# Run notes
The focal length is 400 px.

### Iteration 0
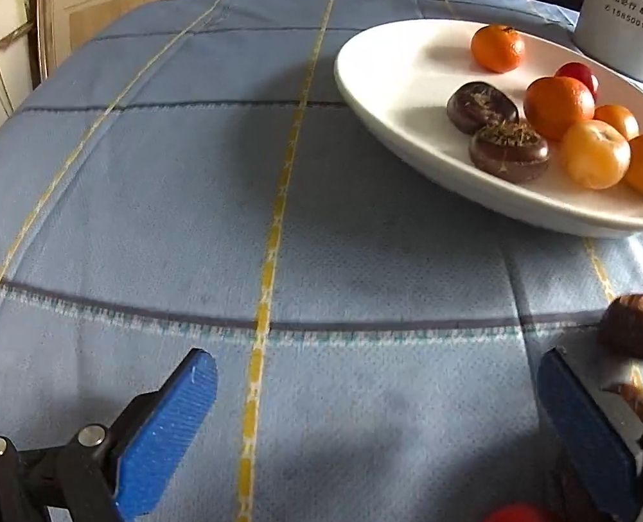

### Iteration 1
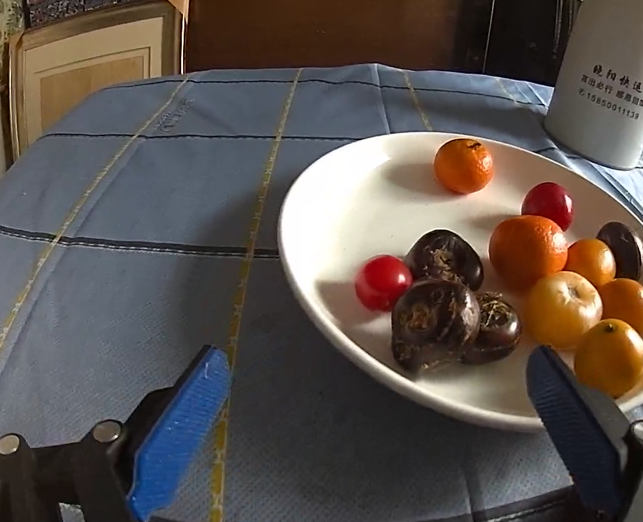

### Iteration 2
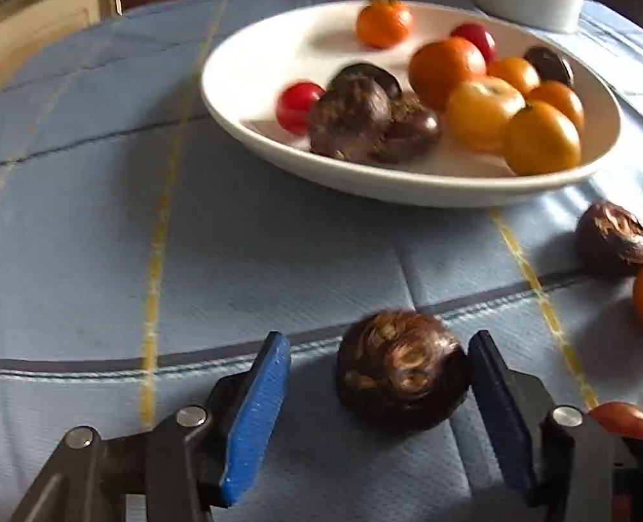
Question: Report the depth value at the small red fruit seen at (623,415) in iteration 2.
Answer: Roughly 3.3 inches from the viewpoint.

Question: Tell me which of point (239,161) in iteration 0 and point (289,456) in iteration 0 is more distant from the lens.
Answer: My answer is point (239,161) in iteration 0.

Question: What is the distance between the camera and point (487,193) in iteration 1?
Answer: 11.4 inches, roughly.

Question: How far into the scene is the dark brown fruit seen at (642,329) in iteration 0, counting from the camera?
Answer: Its depth is about 4.6 inches.

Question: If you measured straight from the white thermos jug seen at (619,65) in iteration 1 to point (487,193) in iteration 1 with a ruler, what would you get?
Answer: approx 9.7 inches

